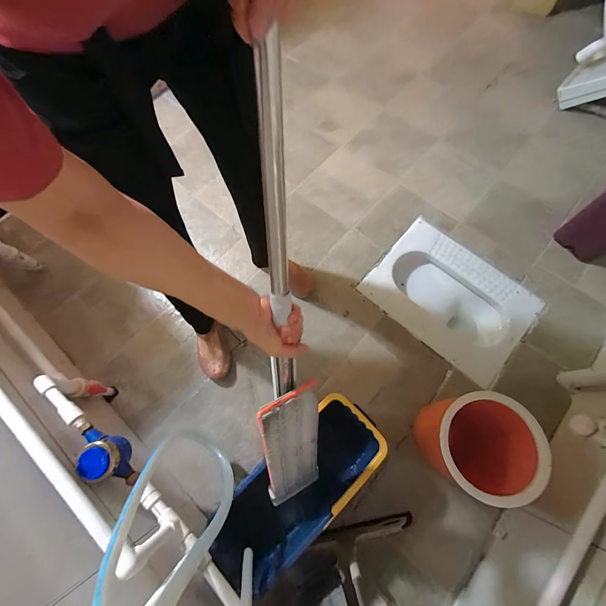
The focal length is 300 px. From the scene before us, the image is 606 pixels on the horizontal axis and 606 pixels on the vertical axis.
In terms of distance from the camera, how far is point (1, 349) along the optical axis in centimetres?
72.2

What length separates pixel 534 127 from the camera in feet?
4.27

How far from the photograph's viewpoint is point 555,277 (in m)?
1.04

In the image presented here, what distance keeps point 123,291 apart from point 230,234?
1.426ft

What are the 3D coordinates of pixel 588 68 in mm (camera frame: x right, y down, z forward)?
(1117, -917, 1155)

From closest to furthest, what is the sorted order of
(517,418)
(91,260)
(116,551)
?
1. (91,260)
2. (116,551)
3. (517,418)

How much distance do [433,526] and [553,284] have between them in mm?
891

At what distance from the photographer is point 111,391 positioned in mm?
937

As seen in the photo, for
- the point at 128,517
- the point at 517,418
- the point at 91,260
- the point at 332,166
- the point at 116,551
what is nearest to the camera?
the point at 91,260

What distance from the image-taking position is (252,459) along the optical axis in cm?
86.2

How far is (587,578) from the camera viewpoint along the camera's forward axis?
21.71 inches

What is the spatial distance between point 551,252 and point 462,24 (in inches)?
49.56

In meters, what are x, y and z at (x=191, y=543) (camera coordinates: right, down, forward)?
(-0.229, 0.493, 0.606)

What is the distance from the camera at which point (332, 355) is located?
0.96m

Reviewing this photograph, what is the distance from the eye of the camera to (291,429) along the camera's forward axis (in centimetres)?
56.7

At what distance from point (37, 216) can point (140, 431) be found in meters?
0.81

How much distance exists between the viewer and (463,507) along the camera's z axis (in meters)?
0.80

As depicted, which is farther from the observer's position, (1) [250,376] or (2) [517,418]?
(1) [250,376]

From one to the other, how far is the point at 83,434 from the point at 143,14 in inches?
29.72

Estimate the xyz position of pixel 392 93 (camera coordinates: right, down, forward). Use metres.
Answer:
(0.480, -1.118, 1.581)

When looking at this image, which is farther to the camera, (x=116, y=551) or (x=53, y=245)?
(x=53, y=245)

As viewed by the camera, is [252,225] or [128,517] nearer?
[128,517]

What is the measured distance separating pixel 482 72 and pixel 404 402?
1486mm
